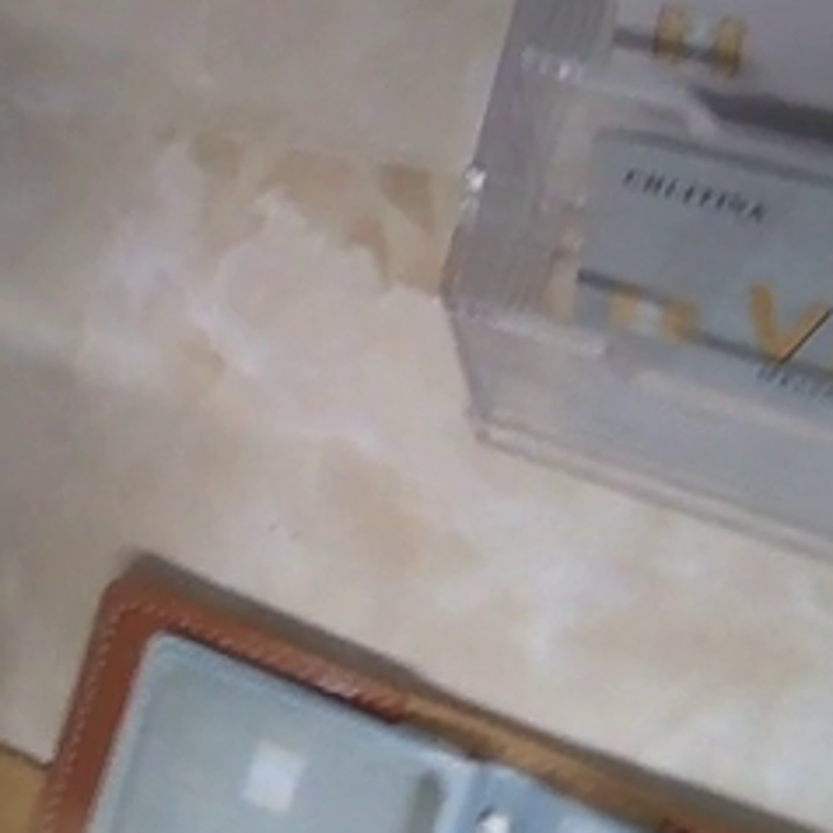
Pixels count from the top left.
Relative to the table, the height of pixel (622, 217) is three centimetres.
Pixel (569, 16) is four centimetres above the table.
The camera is twenty-three centimetres above the table.
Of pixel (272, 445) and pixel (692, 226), pixel (692, 226) is higher.
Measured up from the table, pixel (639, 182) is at three centimetres.
